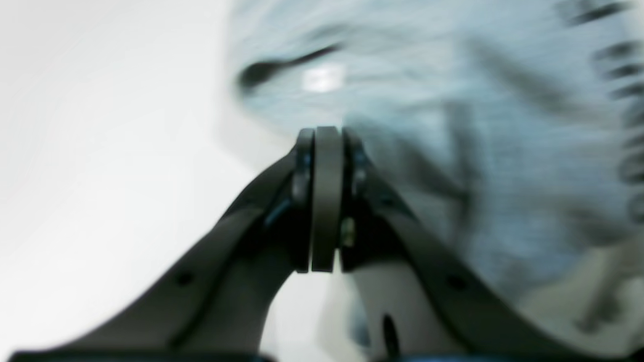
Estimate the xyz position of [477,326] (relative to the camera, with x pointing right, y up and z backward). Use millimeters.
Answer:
(25, -23, -54)

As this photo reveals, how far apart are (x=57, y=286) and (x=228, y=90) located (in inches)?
4.79

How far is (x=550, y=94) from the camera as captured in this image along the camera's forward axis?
180 mm

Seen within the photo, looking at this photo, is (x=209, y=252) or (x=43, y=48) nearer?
(x=209, y=252)

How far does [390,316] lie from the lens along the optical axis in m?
0.078

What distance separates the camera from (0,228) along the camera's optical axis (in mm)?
154

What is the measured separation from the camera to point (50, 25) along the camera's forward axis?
6.37 inches

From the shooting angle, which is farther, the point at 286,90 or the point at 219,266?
the point at 286,90

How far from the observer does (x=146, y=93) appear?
0.168m

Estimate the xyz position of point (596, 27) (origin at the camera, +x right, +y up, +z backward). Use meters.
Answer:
(0.168, 0.094, -0.196)

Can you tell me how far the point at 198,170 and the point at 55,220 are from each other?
6.7 centimetres

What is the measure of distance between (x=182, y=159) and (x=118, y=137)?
0.032 meters

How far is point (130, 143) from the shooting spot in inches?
6.50

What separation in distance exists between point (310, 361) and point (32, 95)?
0.616ft

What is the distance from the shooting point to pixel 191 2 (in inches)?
6.83

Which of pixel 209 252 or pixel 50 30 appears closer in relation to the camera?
pixel 209 252

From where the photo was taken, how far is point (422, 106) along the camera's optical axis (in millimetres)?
173

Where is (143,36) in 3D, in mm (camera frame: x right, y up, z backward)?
(-91, 74, -169)

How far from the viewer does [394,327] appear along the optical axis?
7.6 cm

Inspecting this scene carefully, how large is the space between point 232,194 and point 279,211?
0.300 feet

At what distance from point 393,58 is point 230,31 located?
0.088 metres
